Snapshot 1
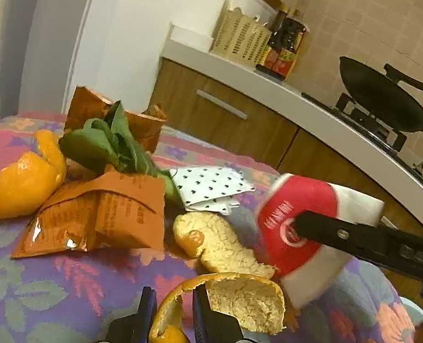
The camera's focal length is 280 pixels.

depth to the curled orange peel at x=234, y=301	5.1 in
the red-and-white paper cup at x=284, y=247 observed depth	7.6 in
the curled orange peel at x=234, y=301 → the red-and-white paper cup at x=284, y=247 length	3.0 in
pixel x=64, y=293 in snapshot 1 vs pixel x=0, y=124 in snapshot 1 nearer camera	Pixel x=64, y=293 in snapshot 1
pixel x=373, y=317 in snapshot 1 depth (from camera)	8.4 in
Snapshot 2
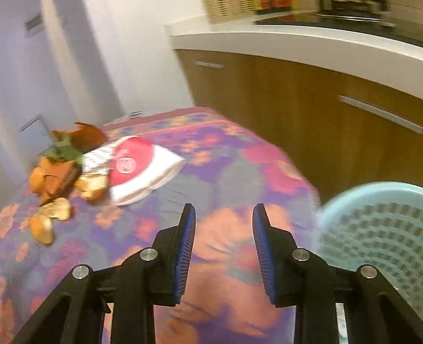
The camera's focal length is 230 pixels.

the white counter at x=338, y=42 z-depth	9.6 in
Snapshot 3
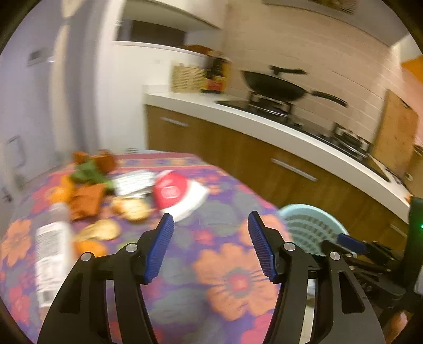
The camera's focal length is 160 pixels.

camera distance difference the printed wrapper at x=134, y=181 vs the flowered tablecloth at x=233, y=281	3.3 in
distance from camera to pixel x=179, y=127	24.6 in
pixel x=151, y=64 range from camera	23.2 in
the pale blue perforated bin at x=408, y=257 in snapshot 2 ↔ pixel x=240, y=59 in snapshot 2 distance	20.9 in
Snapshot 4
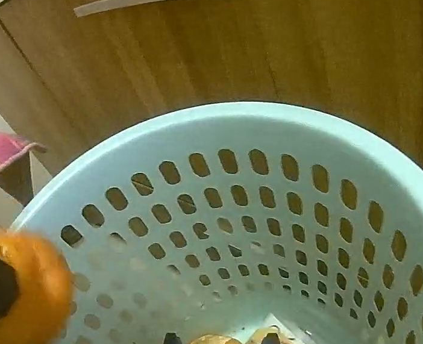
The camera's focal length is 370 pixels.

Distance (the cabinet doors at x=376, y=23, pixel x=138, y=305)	10.7 in
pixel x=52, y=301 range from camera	4.4 in
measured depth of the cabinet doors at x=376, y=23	6.6 in
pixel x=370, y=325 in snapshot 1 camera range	8.0 in
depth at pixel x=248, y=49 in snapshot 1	31.6 in
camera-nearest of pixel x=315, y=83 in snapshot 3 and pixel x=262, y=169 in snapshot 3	Pixel x=262, y=169 in snapshot 3
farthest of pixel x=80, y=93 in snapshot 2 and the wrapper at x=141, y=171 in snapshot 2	Pixel x=80, y=93 in snapshot 2
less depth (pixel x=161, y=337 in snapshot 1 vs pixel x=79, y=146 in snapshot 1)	Pixel x=161, y=337 in snapshot 1
